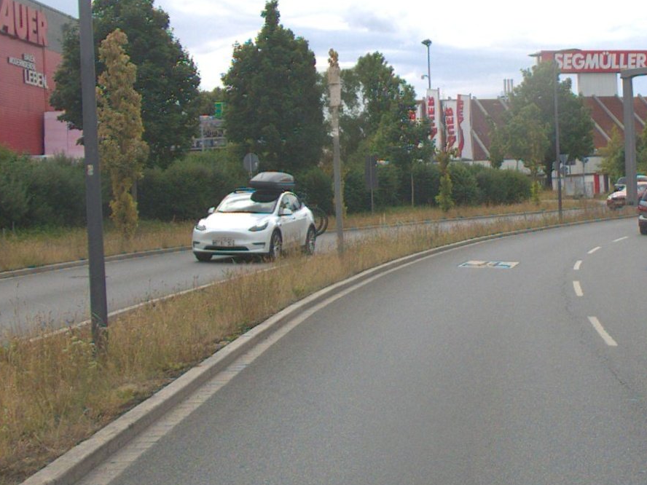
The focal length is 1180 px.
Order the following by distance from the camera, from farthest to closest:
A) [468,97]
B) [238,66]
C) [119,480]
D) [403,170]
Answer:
[468,97] → [403,170] → [238,66] → [119,480]

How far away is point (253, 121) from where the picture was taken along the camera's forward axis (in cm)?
5673

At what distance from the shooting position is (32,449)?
282 inches

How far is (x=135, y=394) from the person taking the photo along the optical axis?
8.65 meters

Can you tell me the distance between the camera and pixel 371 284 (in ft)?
64.3

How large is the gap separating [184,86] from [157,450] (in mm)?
40448

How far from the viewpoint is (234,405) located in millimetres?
8669

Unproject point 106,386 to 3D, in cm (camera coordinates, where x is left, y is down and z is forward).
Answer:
(175, 112, 995)

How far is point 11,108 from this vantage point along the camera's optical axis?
61.5 meters

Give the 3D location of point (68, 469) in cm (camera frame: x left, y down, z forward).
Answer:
(131, 112, 634)

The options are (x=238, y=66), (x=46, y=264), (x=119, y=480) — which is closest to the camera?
(x=119, y=480)

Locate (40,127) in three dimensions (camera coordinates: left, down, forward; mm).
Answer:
(15077, -5895, 65321)

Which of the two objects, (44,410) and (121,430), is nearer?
(121,430)

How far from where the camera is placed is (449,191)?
184ft

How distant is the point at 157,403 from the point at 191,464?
1.46m

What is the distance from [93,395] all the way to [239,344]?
2.63 meters

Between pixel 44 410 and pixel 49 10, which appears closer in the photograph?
pixel 44 410

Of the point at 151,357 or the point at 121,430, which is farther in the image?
the point at 151,357

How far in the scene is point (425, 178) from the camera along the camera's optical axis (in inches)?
2725

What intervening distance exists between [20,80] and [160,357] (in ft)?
179

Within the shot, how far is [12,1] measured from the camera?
6144 centimetres

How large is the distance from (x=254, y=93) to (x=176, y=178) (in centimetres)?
698

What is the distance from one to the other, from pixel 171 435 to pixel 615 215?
45.5m
